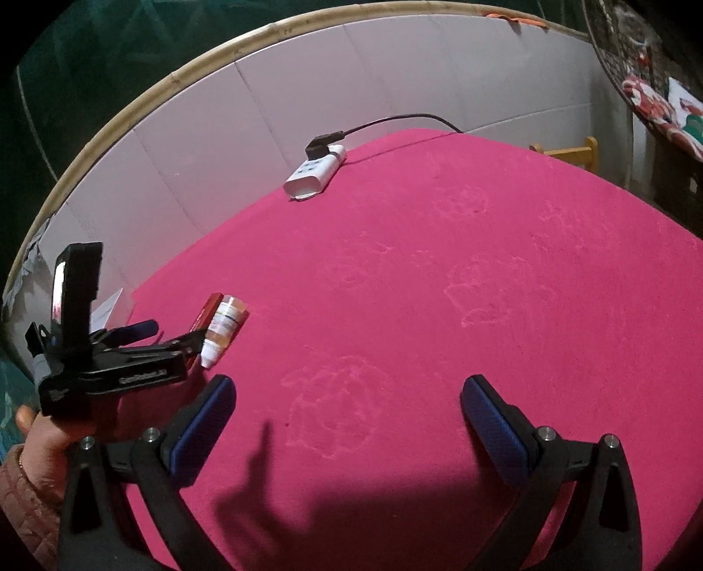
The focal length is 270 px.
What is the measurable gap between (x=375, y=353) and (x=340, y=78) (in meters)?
0.445

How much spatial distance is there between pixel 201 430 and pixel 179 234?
0.439 metres

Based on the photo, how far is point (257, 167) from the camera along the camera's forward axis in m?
0.394

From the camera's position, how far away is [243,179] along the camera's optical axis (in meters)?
0.397

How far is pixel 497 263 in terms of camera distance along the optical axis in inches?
6.11

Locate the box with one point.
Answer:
[207, 313]

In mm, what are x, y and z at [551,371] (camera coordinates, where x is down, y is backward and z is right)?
(36, -99, 97)

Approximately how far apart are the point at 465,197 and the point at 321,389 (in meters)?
0.196

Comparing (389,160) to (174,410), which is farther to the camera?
(389,160)

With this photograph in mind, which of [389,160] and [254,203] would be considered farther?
[254,203]

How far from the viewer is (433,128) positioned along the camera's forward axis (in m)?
0.449

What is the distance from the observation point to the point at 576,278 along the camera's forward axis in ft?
0.396

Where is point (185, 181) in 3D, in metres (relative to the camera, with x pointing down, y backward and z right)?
(-0.189, -0.357, -0.270)

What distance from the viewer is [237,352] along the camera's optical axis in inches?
7.52

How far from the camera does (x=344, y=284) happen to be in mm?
196

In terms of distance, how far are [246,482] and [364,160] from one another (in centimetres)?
40.2

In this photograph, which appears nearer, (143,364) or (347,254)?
(143,364)

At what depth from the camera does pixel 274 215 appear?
0.342 m
